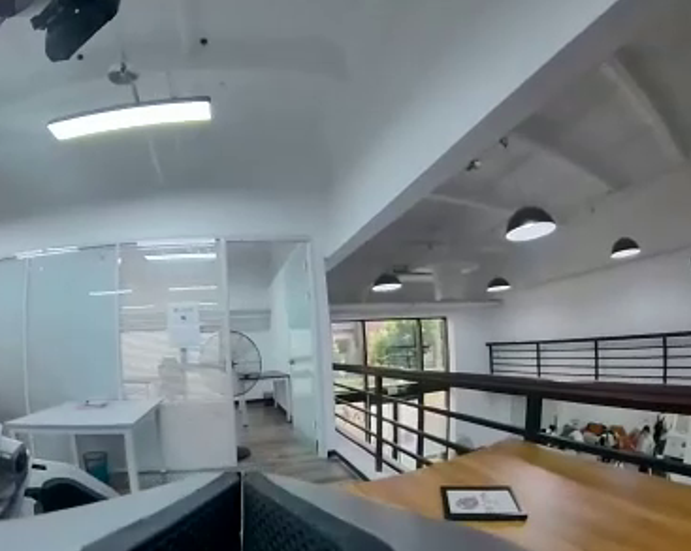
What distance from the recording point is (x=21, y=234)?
1823mm

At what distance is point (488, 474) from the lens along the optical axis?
74.7 cm

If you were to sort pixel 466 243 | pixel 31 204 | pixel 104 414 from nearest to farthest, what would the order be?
pixel 104 414
pixel 31 204
pixel 466 243

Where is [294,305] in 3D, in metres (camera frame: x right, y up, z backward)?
(-0.577, -0.342, -3.302)

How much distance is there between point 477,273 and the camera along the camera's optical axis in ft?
20.496

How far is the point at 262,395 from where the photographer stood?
4.656 meters

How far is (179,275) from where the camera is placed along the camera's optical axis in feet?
7.984

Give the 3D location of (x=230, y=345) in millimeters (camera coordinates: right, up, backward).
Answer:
(-1047, -634, -2445)

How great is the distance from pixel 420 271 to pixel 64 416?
18.540 ft

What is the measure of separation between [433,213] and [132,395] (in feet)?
16.917

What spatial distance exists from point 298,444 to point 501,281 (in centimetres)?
557.8

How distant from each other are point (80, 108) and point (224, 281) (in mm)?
2220

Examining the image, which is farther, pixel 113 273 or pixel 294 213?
pixel 294 213

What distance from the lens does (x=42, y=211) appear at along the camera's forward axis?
1.979m

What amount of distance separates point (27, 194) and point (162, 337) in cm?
241.8

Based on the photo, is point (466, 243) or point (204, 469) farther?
point (466, 243)

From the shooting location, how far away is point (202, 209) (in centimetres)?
268.5

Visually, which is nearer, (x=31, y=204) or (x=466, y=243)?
(x=31, y=204)

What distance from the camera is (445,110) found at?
1556mm

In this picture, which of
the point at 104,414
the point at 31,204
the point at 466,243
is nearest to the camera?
the point at 104,414

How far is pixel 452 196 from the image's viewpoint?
474.6cm

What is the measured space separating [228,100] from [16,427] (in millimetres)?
3262

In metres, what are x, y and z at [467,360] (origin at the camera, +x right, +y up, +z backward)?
(3.271, -2.057, -7.447)
